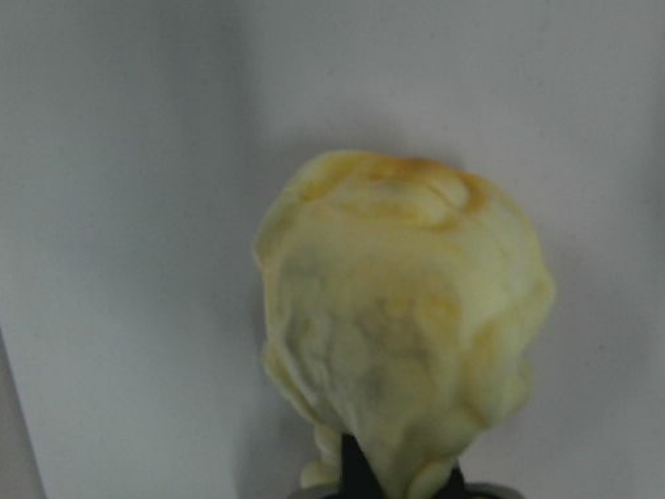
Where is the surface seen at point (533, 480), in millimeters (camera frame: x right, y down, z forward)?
(55, 63, 166)

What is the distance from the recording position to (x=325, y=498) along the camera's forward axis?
12.0cm

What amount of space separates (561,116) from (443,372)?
0.217 feet

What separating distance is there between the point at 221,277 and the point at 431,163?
0.254 ft

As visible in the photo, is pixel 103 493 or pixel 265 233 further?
pixel 103 493

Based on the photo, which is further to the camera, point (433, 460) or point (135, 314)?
point (135, 314)

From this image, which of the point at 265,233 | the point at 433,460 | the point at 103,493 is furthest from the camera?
the point at 103,493

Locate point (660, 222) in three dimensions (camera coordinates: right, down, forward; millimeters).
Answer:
(75, -6, 138)

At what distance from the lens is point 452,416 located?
4.67 inches

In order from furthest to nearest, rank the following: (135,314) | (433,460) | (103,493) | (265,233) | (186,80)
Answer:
(103,493) > (135,314) > (186,80) > (265,233) > (433,460)

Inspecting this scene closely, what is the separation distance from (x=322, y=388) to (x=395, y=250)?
3.3 centimetres

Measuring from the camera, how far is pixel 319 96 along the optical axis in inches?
6.08

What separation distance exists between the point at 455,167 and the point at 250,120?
0.183 ft

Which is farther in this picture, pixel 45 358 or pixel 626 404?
pixel 45 358

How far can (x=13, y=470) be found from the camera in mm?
224

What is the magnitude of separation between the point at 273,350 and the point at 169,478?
10.0cm

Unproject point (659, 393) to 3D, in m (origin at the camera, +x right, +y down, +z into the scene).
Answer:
(0.081, 0.036, 0.149)

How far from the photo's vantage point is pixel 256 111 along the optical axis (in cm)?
16.1

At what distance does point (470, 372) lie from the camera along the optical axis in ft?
0.386

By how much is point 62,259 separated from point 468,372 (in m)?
0.139

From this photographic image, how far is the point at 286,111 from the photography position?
6.24 inches

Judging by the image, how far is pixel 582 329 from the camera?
15.0cm

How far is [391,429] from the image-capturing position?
4.69 inches
